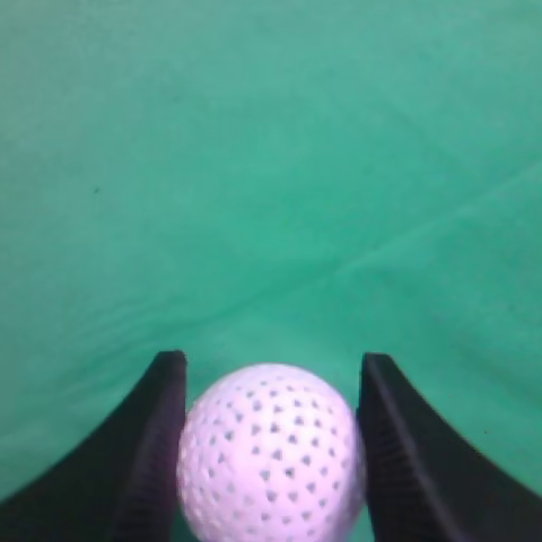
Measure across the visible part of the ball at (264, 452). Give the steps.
Physical size ≈ 3.3 cm
Edge pixels: (180, 452), (359, 452)
Size in pixels = 359 − 180 = 179 px
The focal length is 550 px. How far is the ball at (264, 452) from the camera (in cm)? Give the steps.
Depth = focal length × physical size ÷ size in pixels = 550 × 3.3 ÷ 179 = 10.1 cm
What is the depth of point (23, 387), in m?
0.215
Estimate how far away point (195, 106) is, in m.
0.190
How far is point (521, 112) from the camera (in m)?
0.179
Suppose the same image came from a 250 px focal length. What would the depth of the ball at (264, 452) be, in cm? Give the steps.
Depth = focal length × physical size ÷ size in pixels = 250 × 3.3 ÷ 179 = 4.6 cm
